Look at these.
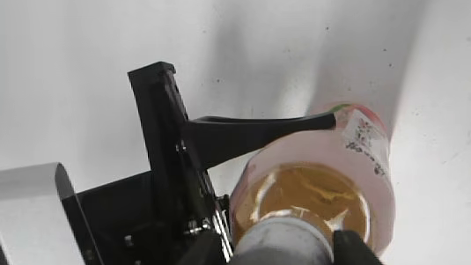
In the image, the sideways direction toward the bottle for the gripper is right.
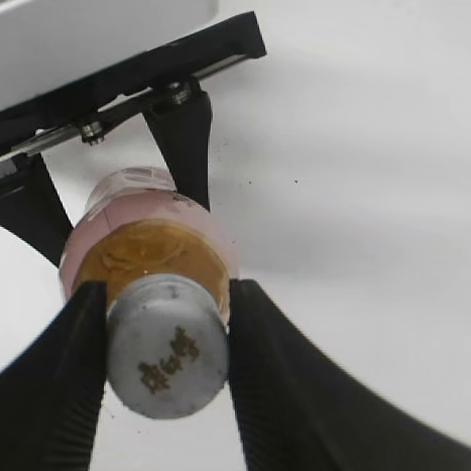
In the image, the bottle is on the left.
